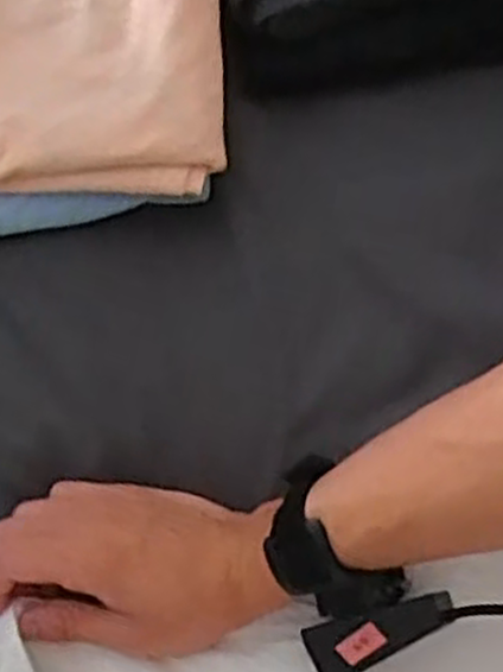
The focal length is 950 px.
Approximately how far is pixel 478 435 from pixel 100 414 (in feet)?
0.76

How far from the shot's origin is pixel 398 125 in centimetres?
54.9

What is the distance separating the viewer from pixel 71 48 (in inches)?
21.35

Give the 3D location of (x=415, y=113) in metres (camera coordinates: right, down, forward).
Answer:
(0.093, -0.126, 0.553)

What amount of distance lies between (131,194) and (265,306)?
3.86 inches

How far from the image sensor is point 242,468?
1.693ft

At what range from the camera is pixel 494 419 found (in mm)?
363

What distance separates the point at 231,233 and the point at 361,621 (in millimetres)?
225

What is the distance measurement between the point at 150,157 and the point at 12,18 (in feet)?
0.39

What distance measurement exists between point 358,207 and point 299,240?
3.8cm

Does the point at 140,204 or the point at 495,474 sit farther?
the point at 140,204

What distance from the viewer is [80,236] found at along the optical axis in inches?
21.29

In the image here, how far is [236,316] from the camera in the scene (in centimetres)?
53.5

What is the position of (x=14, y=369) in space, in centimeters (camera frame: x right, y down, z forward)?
(-13.3, 1.9, 52.4)

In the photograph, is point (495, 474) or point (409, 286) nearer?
point (495, 474)

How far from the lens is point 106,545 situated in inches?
17.89

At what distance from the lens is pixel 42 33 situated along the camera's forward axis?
54.5 cm

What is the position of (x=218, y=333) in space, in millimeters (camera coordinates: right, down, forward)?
(-19, -1, 535)

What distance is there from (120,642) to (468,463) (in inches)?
7.98

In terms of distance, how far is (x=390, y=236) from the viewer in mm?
530
